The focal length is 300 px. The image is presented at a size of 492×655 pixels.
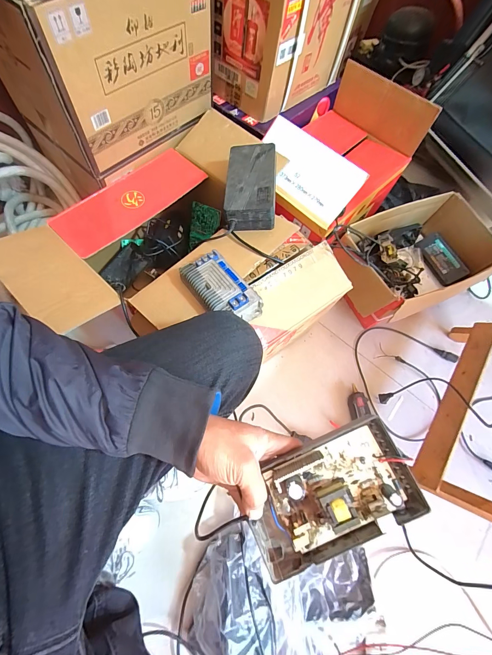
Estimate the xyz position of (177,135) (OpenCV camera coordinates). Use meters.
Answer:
(-0.181, -0.505, 0.730)

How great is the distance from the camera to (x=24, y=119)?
0.69 meters

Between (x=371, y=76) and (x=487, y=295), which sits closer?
(x=371, y=76)

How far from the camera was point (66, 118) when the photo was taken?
522 mm

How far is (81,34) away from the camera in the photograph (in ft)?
1.43

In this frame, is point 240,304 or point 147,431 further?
point 240,304

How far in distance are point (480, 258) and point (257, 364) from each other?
0.86m

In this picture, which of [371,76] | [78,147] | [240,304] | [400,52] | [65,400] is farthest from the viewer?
[400,52]

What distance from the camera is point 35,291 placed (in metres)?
0.54

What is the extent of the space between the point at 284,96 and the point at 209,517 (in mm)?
1038

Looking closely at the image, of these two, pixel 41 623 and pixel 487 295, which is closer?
pixel 41 623

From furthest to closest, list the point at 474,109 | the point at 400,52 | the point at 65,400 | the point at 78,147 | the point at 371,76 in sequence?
the point at 400,52
the point at 474,109
the point at 371,76
the point at 78,147
the point at 65,400

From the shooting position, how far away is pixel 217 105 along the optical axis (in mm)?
761

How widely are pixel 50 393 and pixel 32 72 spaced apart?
0.60 metres

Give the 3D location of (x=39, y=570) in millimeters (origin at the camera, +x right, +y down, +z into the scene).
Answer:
(-196, 225, 300)

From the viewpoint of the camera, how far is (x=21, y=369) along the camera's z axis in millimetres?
280

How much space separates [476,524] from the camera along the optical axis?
77.3 cm

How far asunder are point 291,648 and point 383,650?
176 millimetres

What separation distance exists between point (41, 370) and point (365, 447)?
336mm

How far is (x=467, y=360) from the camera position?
82.5 cm

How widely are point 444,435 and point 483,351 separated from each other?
0.827 feet

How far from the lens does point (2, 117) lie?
2.367ft

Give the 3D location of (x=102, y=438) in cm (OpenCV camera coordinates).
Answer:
(-14.0, 10.3, 29.8)
